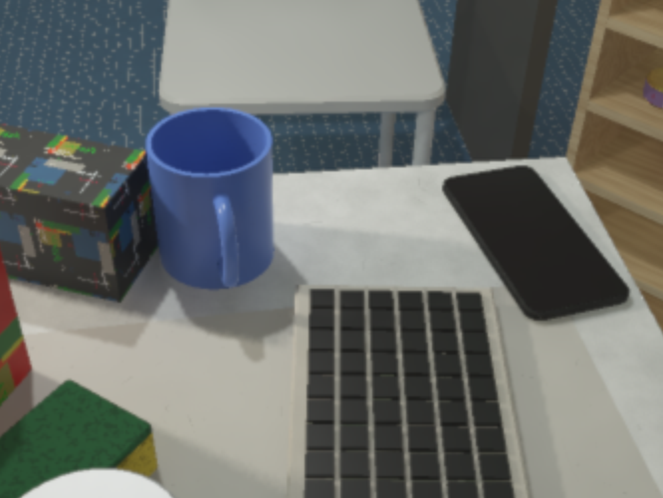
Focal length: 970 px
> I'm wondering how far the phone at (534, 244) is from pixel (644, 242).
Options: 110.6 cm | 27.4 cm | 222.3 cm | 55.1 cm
110.6 cm
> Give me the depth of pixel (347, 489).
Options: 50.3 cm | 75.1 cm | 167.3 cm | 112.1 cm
50.3 cm
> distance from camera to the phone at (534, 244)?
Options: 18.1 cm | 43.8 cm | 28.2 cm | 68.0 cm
68.0 cm
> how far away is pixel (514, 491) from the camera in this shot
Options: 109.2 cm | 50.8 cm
50.8 cm
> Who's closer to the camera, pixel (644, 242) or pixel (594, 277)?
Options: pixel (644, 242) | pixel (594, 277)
pixel (594, 277)
